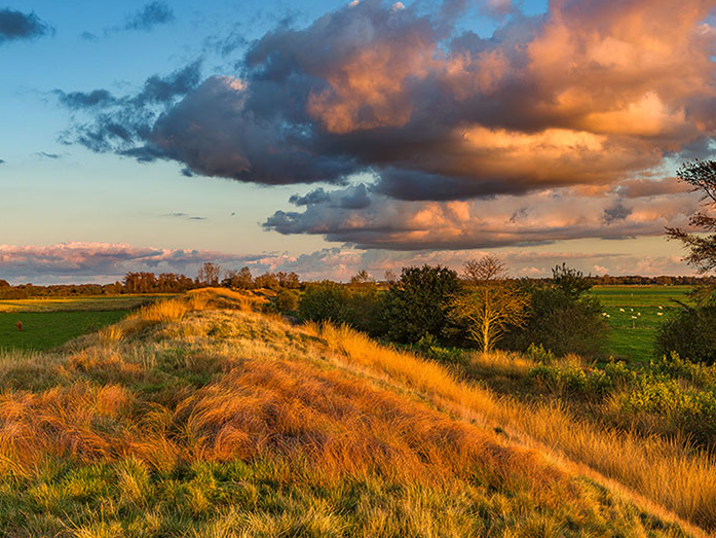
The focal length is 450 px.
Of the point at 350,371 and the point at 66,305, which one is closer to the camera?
the point at 350,371

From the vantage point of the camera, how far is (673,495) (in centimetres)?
712

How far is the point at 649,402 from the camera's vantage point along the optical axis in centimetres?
1255

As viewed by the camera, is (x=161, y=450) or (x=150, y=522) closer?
(x=150, y=522)

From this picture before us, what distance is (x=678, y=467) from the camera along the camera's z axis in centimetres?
780

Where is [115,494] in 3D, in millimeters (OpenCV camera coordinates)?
(-2540, 2362, 4631)

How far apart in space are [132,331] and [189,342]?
7165 mm

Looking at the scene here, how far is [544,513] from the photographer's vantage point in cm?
513

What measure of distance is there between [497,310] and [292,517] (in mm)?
25742

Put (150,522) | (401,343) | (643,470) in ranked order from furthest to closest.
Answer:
1. (401,343)
2. (643,470)
3. (150,522)

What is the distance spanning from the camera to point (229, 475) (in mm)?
5271

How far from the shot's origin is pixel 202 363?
33.3 ft

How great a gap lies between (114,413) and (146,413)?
455mm

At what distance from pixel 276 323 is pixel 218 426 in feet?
66.2

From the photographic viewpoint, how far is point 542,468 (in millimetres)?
6490

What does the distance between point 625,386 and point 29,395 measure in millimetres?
16234

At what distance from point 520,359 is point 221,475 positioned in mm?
19284

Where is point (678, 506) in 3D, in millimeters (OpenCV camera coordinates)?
(4880, 3626, 6937)

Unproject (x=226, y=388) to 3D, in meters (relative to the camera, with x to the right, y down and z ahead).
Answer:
(-2.34, 2.13, 7.92)

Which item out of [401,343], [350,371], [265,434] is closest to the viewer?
[265,434]

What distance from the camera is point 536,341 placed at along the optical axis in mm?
33707

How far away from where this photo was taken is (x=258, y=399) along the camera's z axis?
7.42m

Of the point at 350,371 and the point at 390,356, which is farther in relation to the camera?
the point at 390,356
